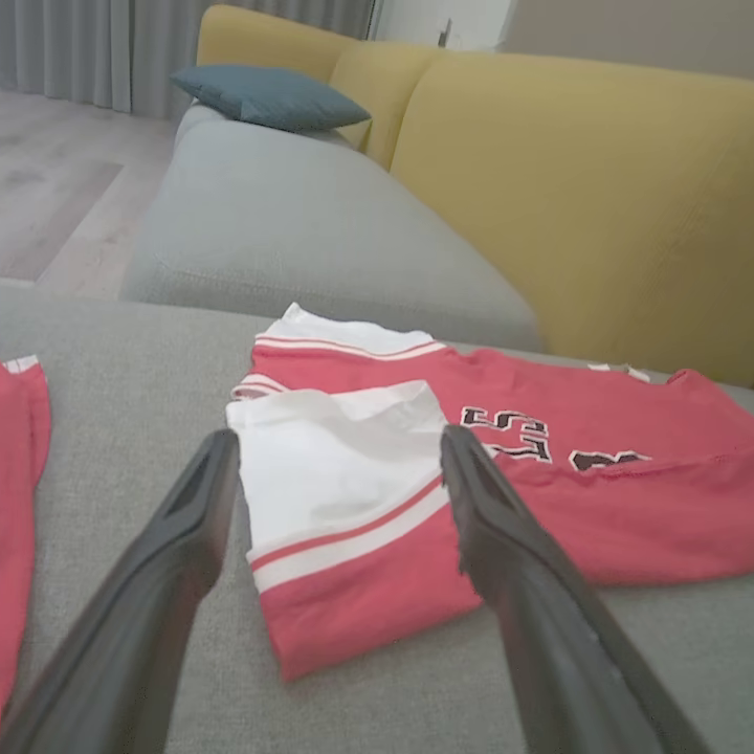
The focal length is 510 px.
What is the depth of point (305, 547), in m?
0.211
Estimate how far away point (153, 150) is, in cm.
245.7
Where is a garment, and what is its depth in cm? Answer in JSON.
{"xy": [664, 485], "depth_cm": 31.5}
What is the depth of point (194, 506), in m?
0.085
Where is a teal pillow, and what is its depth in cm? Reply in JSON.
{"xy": [273, 97], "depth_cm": 147.7}
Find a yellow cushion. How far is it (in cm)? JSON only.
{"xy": [659, 192], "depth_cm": 60.2}
